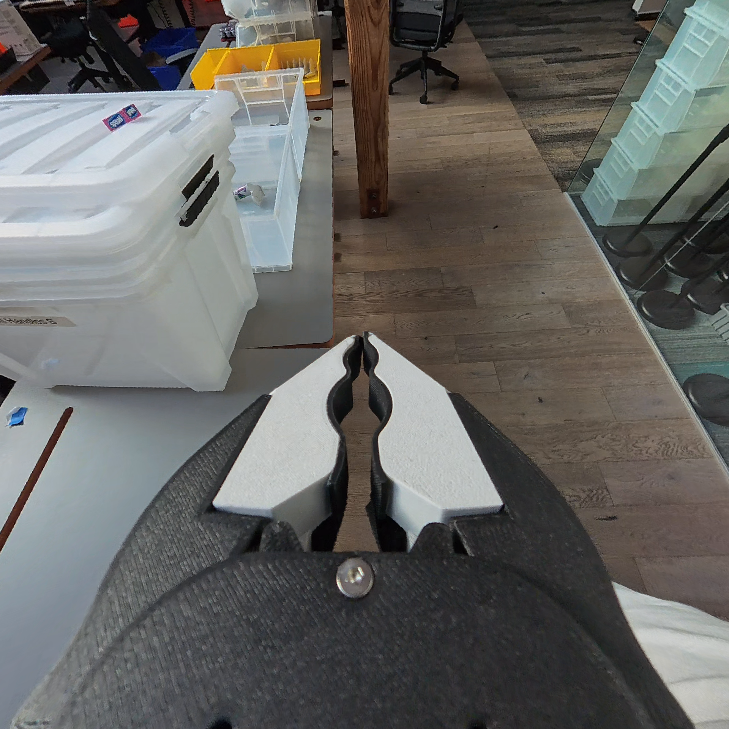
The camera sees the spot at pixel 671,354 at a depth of 147.4 centimetres.
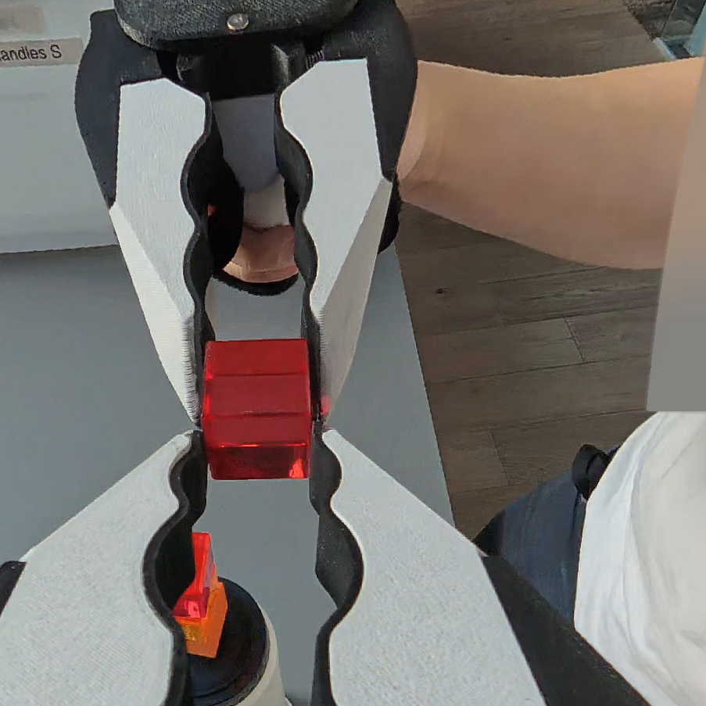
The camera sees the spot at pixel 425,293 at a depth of 196.2 centimetres.
